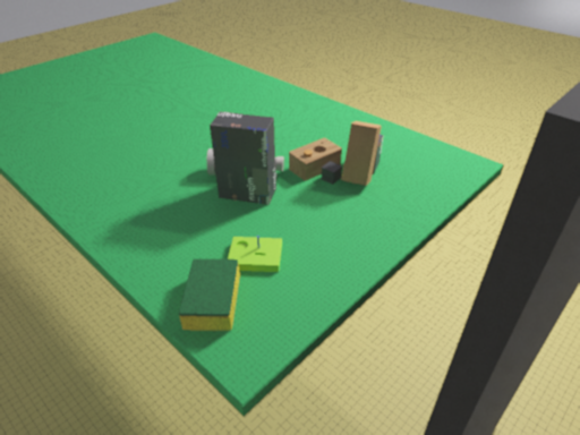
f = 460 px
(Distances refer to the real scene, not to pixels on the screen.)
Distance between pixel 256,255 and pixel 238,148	20.3 cm
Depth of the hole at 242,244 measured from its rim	0.5 cm
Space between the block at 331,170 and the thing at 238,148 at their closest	10.0 cm
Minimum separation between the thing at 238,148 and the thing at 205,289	19.4 cm
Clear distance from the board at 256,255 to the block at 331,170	21.1 cm
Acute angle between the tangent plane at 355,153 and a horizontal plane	69°
